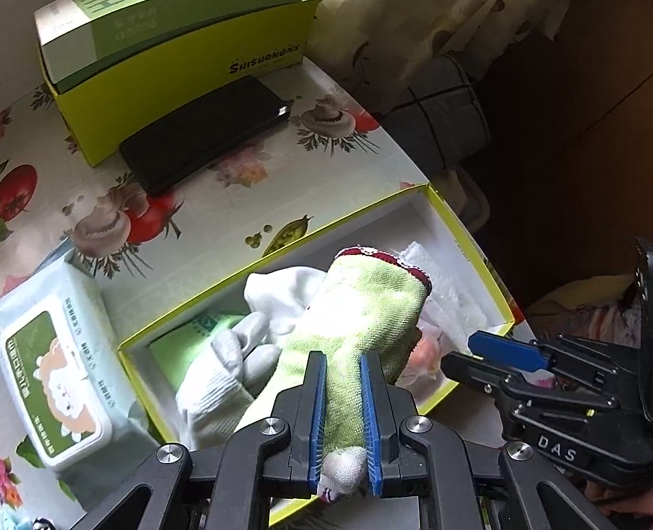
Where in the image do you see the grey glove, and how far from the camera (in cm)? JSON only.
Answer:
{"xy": [235, 347], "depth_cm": 18.3}

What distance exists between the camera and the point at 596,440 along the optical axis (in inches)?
3.55

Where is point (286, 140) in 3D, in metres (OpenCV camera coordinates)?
(-0.040, -0.123, 0.308)

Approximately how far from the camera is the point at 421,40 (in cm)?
35.5

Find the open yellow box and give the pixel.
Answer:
[471, 245]

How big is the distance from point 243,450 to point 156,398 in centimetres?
17.0

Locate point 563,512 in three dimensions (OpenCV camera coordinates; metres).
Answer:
(0.050, 0.052, 0.041)

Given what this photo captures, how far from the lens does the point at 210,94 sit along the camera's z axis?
0.296 meters

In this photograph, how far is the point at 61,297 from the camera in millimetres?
157

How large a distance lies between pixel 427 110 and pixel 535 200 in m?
0.501

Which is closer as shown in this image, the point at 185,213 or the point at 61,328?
the point at 61,328

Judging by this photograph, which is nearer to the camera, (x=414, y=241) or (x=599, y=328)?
(x=414, y=241)

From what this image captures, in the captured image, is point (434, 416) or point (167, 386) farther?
point (434, 416)

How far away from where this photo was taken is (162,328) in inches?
8.10

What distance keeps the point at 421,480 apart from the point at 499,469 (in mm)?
20

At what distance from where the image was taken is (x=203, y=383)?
0.539 ft

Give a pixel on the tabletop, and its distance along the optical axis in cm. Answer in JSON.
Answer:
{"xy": [235, 197], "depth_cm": 27.5}

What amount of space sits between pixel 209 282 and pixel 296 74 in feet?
0.879

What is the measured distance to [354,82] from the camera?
16.69 inches

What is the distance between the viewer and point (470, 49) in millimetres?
617

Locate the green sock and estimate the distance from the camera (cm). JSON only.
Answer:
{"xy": [364, 326], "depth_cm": 13.3}
